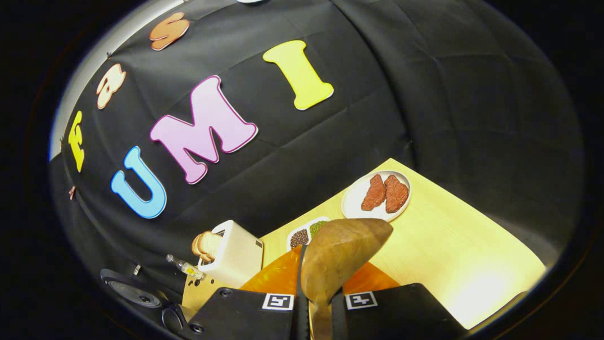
From the viewpoint of this photo, the wooden spoon seen at (337, 263) is 0.07 meters away.
Measured from the camera, the point at (412, 180) is 0.45 meters away.
Comparing how far the point at (251, 109) and the point at (232, 217) are from the camera, the farther is the point at (232, 217).
The segment joining the point at (412, 180) and the wooden spoon seen at (337, 263) has a length of 0.49 meters.
Between the point at (345, 93) and the point at (331, 244), the greater distance from the camera belongs to the point at (345, 93).
The distance separating the point at (345, 93) and the point at (232, 217) is roughly 0.74 meters.
As the crow flies, the point at (251, 109) to the point at (358, 102) is 0.43 meters.
From the viewpoint of this photo, the point at (313, 30) is 0.54 meters away.
